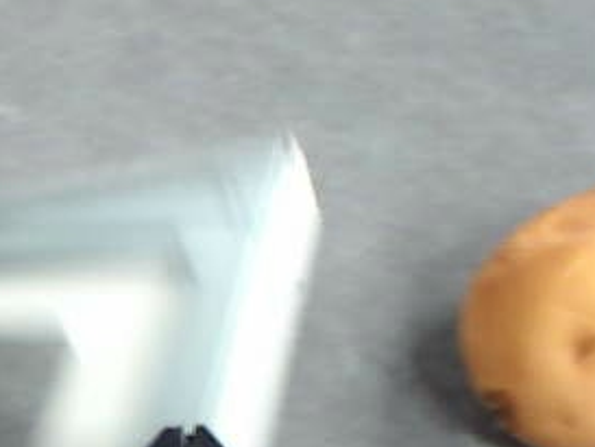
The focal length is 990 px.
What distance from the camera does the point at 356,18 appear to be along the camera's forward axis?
0.389 m

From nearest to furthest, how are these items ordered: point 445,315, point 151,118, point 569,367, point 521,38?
point 569,367 < point 445,315 < point 151,118 < point 521,38

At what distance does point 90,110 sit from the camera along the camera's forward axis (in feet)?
1.141

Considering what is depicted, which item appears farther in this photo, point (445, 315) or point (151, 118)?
point (151, 118)

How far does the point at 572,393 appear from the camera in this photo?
0.259 m

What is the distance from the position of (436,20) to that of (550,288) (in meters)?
0.160

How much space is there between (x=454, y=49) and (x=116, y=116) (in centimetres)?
13.1

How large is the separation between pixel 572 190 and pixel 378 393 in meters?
0.107

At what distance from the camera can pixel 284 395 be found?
29.3cm

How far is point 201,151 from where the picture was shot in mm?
343

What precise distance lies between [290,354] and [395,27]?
0.150 meters

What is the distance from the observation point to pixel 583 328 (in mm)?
259

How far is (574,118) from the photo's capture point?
37.0 centimetres

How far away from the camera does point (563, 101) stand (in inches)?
14.75

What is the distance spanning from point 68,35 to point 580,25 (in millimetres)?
196

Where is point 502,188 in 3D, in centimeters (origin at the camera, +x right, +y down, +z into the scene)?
(6.9, -1.2, 34.8)

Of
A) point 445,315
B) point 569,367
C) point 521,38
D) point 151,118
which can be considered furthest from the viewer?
point 521,38

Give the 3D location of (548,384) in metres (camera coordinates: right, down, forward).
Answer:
(0.063, 0.041, 0.260)

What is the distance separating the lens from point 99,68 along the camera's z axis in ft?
1.179

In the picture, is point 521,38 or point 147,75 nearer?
point 147,75

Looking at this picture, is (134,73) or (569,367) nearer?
(569,367)

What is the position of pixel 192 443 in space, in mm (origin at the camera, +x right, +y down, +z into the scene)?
(-13, 27, 122)

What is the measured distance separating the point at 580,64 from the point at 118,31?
173 millimetres
